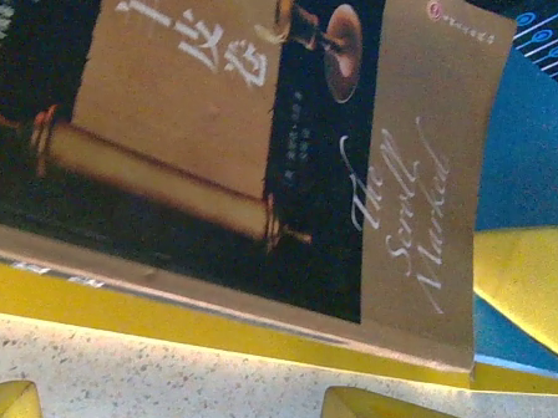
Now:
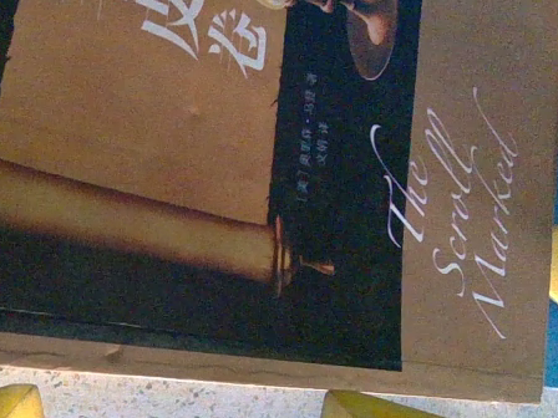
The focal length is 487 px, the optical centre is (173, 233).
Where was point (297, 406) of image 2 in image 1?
[275, 395]
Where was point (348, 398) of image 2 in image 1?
on the gripper
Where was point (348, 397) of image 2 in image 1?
on the gripper
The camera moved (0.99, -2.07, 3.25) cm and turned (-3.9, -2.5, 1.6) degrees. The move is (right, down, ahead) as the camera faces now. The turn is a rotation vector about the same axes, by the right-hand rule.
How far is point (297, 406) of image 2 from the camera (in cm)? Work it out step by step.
Same point in image 1: (275, 395)
Lens distortion: small
Corrected for the turn = (275, 395) rotated by (3.9, 2.5, -1.6) degrees = (299, 357)
Disparity in y = 357 - 406 = -49 px
Pixels from centre = 357 - 233 = 124 px
Depth = (focal length · move down - pixels from centre · move ahead) / disparity = (487 · (-2.07) - 124 · 3.25) / (-49) = (-1008.09 - 403) / (-49) = -1411.09 / (-49) = 28.8 cm
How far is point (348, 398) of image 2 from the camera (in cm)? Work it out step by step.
Same point in image 1: it moves with the camera, so can't triangulate
Depth ≈ 8.2 cm
